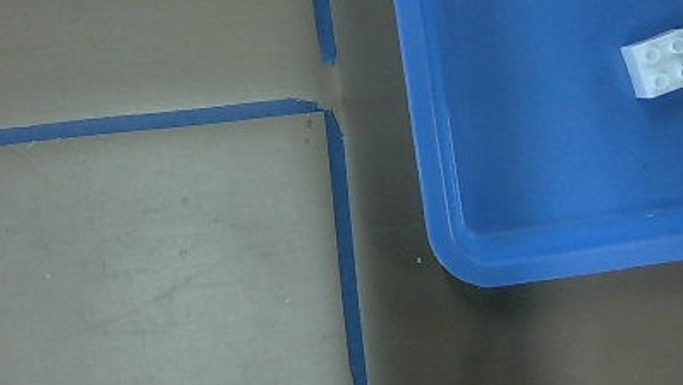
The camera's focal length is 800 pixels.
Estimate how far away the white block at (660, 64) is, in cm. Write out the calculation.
Real span: about 3.3 cm
Opposite edges: (652, 38), (670, 92)
Span in the image = sqrt((670 - 652)^2 + (92 - 38)^2) = 57 px
Distance from the camera = focal length * real span / span in the image = 800 * 3.3 / 57 = 46.3 cm
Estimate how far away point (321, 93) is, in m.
0.48
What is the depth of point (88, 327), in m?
0.50
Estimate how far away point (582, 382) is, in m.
0.50
